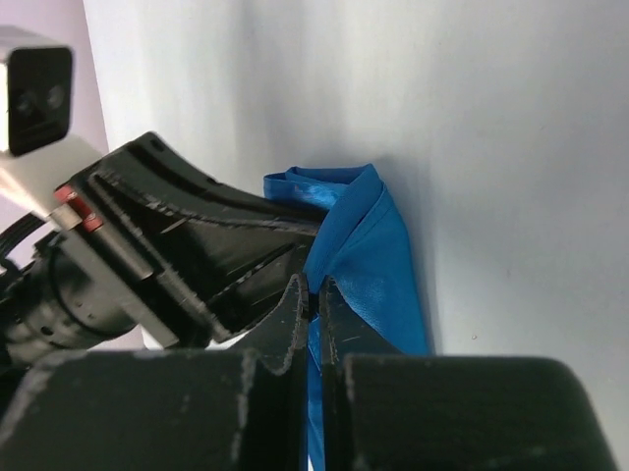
[INFO] the spot at pixel (140,101) distance from lens: 17.8 inches
[INFO] measured distance the spot at pixel (275,131) to the spot at pixel (140,101): 11.2 inches
[INFO] the spot at pixel (208,49) ↔ the spot at pixel (476,353) distance: 11.2 inches
[INFO] depth at the spot at pixel (208,49): 11.8 inches
[INFO] the spot at pixel (285,185) farther than the spot at pixel (431,148) by: 1.8 inches
[INFO] closer one (the spot at pixel (476,353), the spot at pixel (275,131)): the spot at pixel (476,353)
[INFO] the spot at pixel (285,185) → the spot at pixel (431,148) length: 3.3 inches
